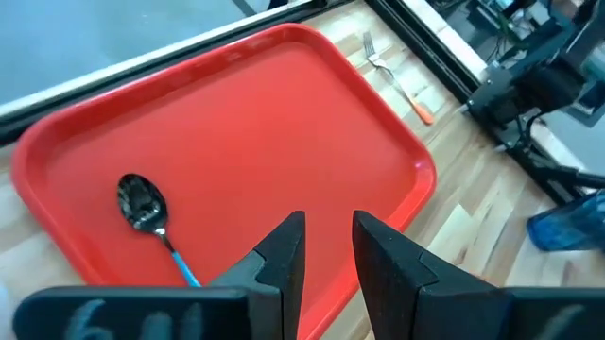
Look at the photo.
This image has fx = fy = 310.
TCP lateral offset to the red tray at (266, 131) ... left by 0.06 metres
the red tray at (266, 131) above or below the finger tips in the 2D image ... above
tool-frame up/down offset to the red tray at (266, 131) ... down by 0.04 metres
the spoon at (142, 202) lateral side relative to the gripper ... left
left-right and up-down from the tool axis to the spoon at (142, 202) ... left by 0.17 metres; down by 0.08 metres
